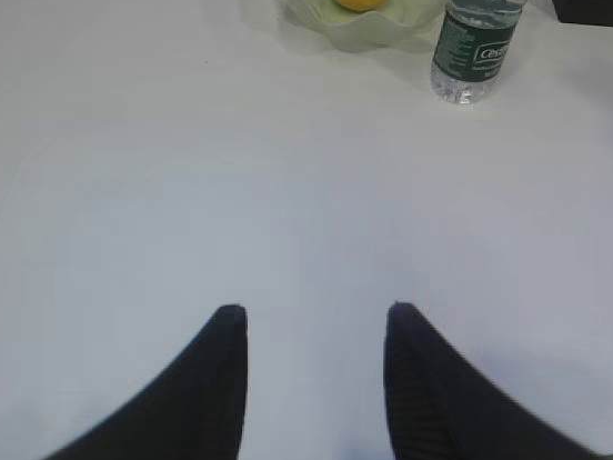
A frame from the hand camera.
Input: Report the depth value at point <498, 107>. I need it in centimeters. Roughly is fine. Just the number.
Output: 49
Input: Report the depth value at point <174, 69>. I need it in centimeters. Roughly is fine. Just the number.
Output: 51
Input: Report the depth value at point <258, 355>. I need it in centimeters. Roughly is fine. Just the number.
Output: 35
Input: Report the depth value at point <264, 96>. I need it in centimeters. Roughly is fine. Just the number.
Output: 49
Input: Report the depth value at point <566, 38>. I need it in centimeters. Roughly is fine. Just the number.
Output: 56
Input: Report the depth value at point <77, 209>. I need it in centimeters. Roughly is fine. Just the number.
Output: 41
